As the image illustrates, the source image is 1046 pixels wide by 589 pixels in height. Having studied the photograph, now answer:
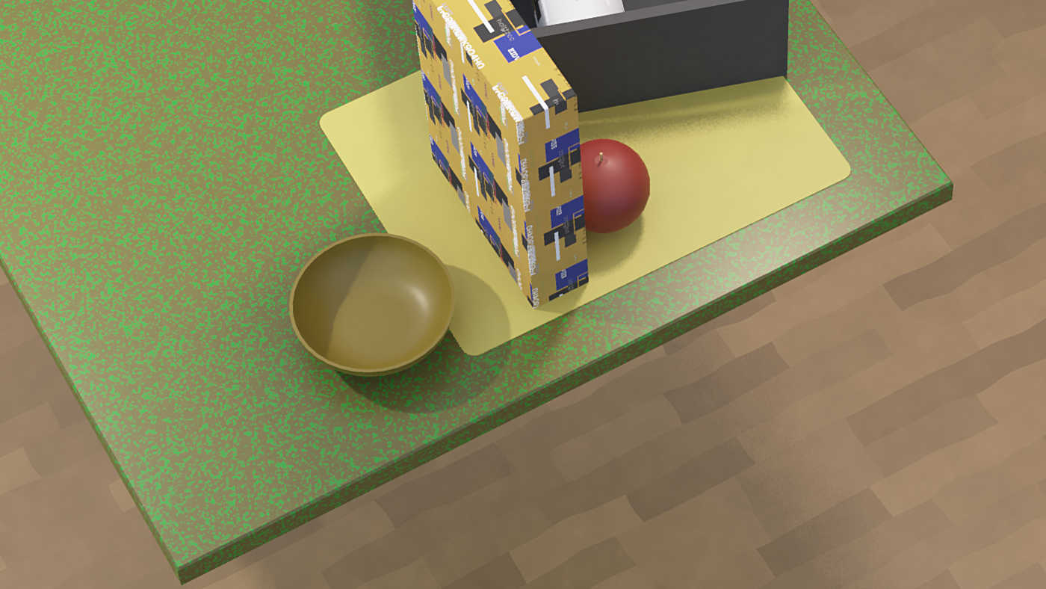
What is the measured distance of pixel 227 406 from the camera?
2.829 meters

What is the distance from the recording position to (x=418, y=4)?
275.7 centimetres

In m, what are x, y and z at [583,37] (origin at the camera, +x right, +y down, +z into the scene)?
(0.053, -0.225, 2.891)

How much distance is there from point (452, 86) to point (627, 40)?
205 mm

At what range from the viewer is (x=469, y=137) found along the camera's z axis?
2801mm

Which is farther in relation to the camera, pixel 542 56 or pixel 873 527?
pixel 873 527

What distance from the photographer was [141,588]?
11.653ft

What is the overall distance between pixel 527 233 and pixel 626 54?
0.239 meters

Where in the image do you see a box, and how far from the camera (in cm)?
(506, 139), 269.0 cm

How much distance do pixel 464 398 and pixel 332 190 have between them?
9.95 inches

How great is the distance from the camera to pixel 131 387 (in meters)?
2.844

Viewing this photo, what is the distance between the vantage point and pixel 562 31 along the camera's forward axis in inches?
113.43

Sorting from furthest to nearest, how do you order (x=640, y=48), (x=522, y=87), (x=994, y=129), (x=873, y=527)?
(x=994, y=129), (x=873, y=527), (x=640, y=48), (x=522, y=87)

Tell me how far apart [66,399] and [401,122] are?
0.856 meters

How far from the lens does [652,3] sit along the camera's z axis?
3041 mm

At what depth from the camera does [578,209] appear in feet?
9.123

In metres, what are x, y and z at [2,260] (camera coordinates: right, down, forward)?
(-0.463, -0.030, 2.926)

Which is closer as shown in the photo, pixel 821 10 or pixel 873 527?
pixel 873 527
